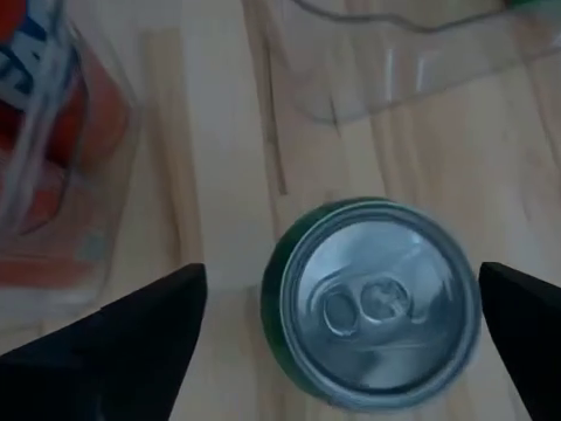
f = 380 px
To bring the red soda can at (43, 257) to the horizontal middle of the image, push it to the right.
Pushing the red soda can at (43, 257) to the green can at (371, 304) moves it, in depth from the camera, closer
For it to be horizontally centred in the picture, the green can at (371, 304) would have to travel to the left.
